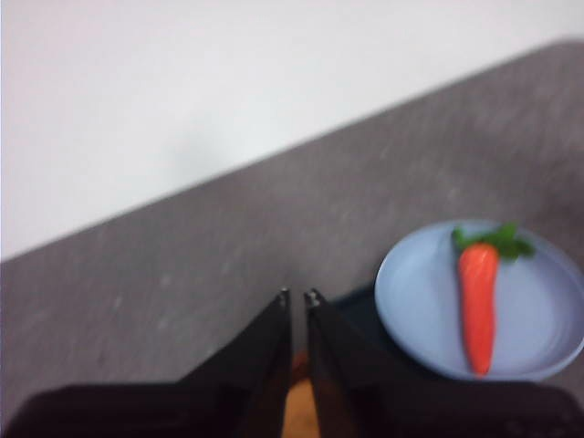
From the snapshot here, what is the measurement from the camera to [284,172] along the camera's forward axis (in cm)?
73.1

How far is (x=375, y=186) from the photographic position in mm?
656

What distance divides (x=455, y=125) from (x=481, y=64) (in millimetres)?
191

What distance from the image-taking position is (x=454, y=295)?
0.473 m

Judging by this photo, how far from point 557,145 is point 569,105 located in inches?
5.53

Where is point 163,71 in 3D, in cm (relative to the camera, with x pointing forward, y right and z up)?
(61.1, -19.8, 21.8)

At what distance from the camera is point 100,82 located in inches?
23.11

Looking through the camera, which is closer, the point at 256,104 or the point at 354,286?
the point at 354,286

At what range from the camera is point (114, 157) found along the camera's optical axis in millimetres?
647

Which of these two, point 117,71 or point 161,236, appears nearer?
point 117,71

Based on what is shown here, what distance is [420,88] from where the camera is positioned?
2.663 feet

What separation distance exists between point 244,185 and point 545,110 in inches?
21.59

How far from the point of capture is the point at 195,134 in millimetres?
677

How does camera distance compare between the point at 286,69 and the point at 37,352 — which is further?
the point at 286,69

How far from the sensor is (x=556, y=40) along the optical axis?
0.897m

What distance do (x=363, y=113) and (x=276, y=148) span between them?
18.2 centimetres

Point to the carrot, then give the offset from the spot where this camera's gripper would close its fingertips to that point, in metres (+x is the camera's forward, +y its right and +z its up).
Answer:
(476, 306), offset (0.306, 0.187, -0.064)

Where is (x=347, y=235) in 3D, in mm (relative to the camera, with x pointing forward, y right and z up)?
(582, 68, -23)
